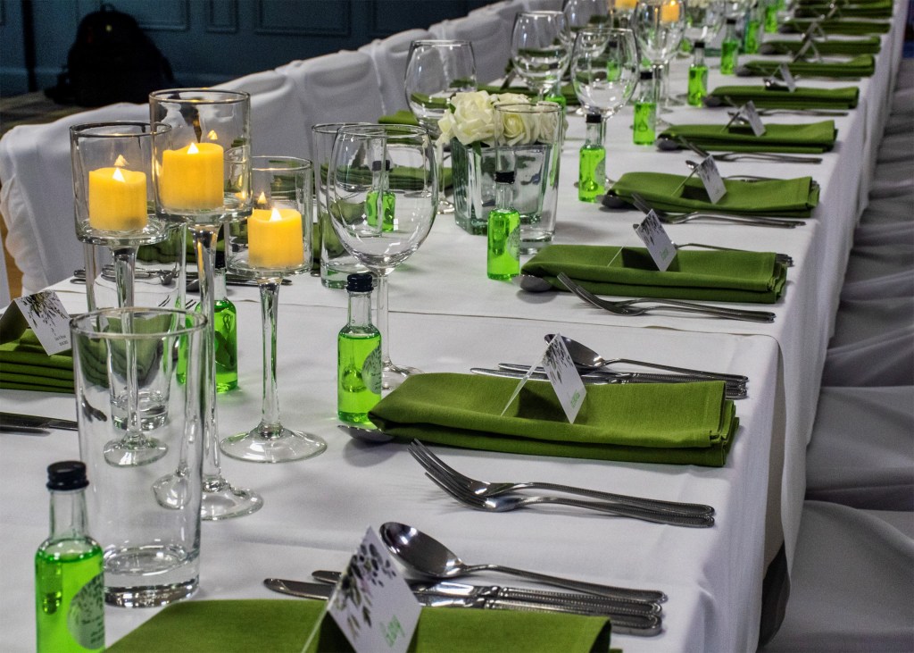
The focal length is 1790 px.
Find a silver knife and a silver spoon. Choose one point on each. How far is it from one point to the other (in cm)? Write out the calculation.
Silver knife: at (480, 603), depth ≈ 90.5 cm
Silver spoon: at (454, 568), depth ≈ 93.9 cm
Gap in the image plane ≈ 1.8 cm
Depth gap = 93.9 - 90.5 = 3.4 cm
Total distance = √(gap in the image plane² + depth gap²) = √(1.8² + 3.4²) = 3.8 cm
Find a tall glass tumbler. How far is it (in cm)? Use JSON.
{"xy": [139, 491], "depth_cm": 85.7}
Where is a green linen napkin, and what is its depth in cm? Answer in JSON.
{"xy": [302, 617], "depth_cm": 87.0}
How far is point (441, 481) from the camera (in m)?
1.046
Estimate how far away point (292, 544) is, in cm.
98.4
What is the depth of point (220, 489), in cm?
103.4
